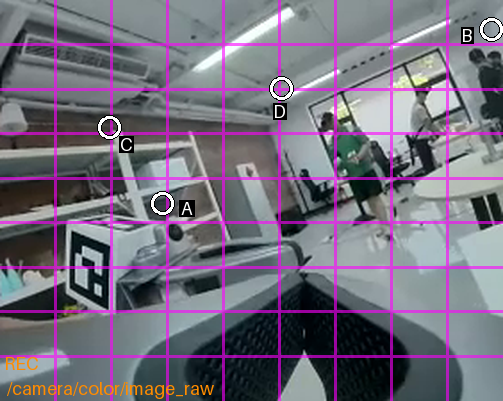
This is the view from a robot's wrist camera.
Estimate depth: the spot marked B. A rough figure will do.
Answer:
3.2 m
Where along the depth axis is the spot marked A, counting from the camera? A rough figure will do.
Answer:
3.2 m
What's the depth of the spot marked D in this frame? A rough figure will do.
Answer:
4.5 m
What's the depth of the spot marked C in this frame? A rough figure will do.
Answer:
3.0 m
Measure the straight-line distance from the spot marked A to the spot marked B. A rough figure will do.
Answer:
6.5 m
